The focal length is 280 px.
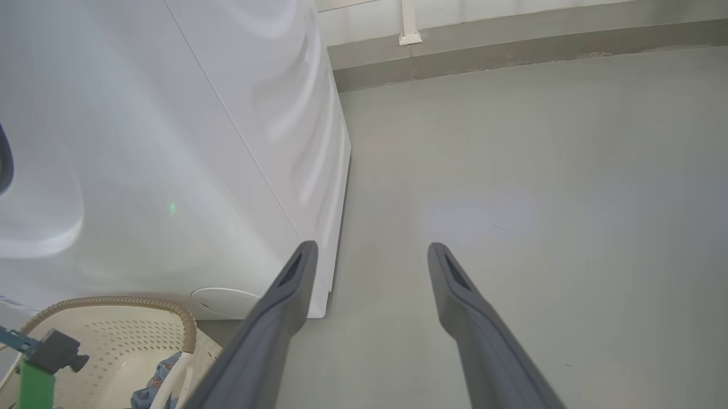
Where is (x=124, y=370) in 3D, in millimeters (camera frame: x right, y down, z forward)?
(-363, 252, 409)

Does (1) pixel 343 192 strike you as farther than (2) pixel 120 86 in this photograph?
Yes

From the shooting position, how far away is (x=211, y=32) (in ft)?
0.64

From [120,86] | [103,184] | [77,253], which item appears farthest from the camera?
[77,253]

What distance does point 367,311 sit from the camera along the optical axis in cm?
40.1

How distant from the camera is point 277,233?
0.894 feet

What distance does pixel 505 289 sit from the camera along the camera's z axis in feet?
1.26

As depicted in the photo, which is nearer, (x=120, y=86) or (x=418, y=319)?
(x=120, y=86)

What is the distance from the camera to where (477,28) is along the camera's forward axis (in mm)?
871

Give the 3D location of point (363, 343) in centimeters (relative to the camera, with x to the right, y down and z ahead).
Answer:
(-0.1, 18.4, 37.3)

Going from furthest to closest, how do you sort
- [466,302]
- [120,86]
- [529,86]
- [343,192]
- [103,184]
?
[529,86] > [343,192] > [103,184] > [120,86] > [466,302]

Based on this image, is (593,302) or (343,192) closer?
(593,302)

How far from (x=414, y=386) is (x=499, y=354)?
12.59 inches

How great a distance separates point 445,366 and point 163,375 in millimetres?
317

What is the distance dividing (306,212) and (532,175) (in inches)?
16.59

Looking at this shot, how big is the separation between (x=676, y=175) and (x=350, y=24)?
892 mm

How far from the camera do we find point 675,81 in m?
0.63

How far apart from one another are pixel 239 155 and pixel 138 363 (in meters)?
0.41

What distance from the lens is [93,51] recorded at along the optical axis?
0.429ft

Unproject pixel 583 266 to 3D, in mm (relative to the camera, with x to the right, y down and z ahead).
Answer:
(305, 87, 385)

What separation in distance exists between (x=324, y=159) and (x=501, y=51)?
0.67 m

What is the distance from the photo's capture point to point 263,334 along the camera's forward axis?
0.214ft

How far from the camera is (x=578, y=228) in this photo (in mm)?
427
